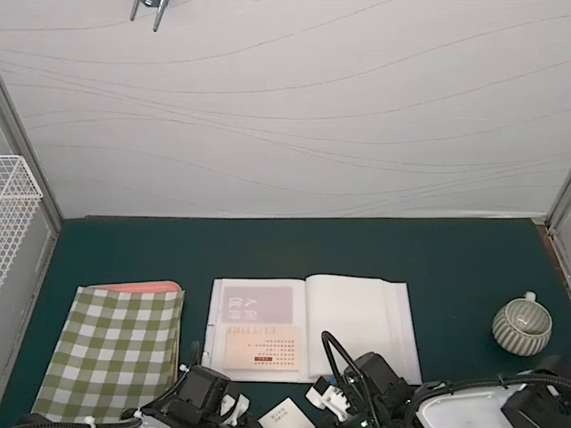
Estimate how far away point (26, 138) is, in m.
1.07
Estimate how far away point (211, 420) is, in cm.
76.0
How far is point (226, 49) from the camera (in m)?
0.93
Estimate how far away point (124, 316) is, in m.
1.06
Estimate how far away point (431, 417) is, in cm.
67.7
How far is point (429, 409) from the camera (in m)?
0.68
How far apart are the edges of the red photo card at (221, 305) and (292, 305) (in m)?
0.14
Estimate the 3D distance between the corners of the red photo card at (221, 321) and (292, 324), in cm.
14.3
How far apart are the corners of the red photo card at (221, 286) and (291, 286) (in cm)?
14.6
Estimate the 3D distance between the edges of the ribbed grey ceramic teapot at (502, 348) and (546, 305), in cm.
12.4
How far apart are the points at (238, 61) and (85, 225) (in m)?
0.56
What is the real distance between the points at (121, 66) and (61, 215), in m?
0.43
